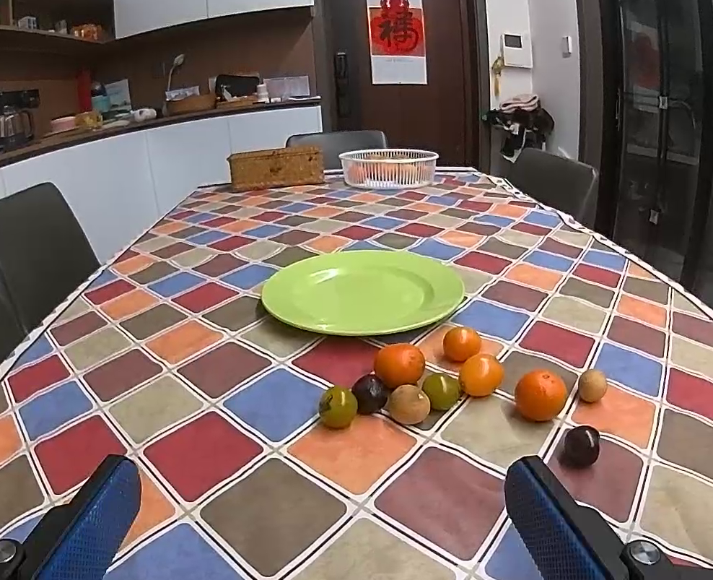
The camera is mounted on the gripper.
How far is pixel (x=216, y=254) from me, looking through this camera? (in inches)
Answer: Depth: 26.6 inches.
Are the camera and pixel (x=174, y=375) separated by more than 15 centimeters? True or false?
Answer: True.
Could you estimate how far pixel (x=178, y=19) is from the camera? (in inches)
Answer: I'd say 69.6 inches.
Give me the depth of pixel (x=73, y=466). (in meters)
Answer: Pixel (x=73, y=466) sits about 0.260 meters away.
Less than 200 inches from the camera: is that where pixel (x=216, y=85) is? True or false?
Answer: True.
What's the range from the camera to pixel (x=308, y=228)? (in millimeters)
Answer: 780 millimeters or so.
